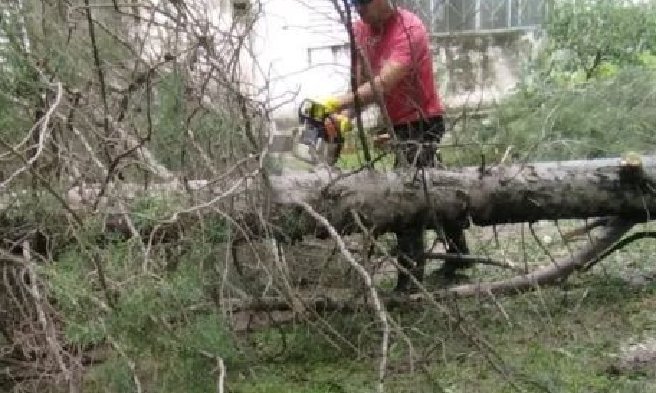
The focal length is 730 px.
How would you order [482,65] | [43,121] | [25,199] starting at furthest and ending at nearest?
[482,65], [25,199], [43,121]

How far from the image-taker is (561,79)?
7.86m

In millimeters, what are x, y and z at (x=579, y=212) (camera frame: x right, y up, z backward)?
(1206, -77, -3581)

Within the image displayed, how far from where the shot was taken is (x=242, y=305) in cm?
307

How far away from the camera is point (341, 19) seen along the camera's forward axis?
2.37m

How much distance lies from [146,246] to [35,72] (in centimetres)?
88

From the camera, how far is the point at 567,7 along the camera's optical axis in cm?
834

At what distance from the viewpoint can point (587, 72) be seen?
8247 millimetres

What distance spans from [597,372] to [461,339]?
52 cm

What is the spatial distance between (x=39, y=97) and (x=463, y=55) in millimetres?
7750

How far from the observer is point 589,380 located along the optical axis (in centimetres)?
277

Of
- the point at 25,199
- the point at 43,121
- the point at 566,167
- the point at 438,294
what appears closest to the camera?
the point at 43,121

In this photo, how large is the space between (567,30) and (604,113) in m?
3.84

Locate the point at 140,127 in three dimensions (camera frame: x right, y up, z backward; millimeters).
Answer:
(-773, 284, -2976)

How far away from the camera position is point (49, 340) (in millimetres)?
2146

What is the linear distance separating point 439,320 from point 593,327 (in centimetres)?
81

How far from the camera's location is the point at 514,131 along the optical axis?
4.98 metres

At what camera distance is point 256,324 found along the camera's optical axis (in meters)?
3.33

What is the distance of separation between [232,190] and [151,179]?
45 centimetres

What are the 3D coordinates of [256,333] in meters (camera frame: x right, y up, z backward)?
(-0.33, -0.62, -3.33)

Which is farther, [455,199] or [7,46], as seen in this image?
[455,199]

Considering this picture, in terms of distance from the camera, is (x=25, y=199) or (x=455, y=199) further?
(x=455, y=199)

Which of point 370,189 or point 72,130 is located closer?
point 72,130
